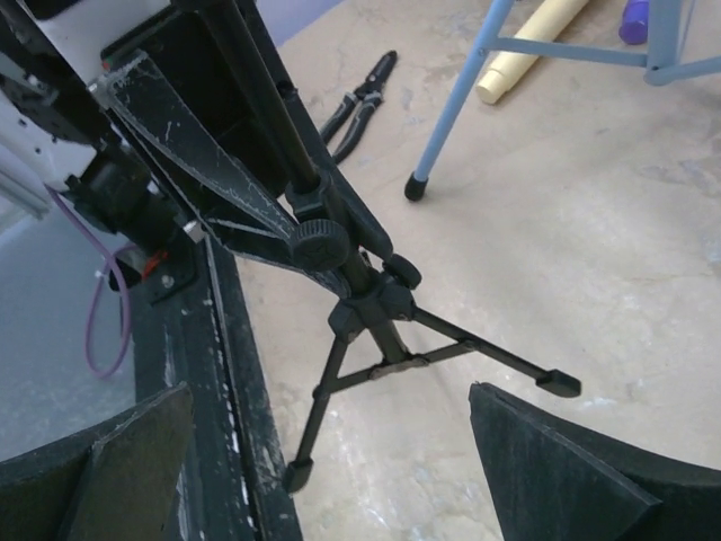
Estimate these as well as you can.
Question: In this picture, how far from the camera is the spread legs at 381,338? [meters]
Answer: 0.25 m.

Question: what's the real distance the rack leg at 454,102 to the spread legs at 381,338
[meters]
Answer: 0.23 m.

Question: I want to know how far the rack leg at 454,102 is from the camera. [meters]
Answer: 0.39 m.

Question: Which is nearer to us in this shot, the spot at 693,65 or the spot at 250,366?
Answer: The spot at 693,65.

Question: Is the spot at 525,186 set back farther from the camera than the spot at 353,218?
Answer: Yep.

